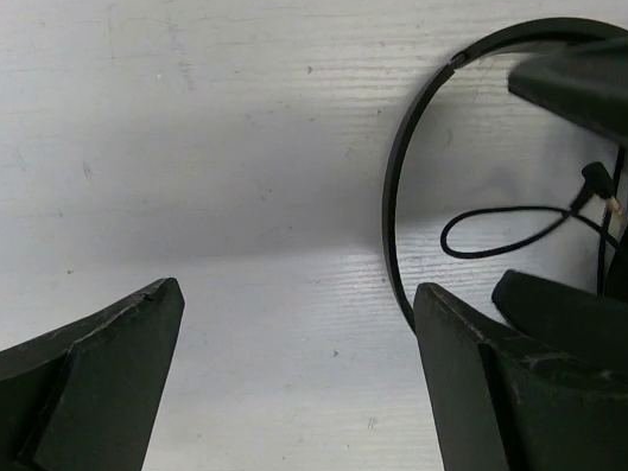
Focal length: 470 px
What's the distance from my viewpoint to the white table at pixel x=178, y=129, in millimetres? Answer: About 212 mm
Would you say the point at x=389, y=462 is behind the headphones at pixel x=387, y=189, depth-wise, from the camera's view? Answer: Yep
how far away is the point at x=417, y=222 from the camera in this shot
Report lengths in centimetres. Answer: About 22.3 cm
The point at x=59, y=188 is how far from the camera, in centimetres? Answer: About 21.8 cm
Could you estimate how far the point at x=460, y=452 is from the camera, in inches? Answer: About 4.1 in
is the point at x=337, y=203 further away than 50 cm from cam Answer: Nope
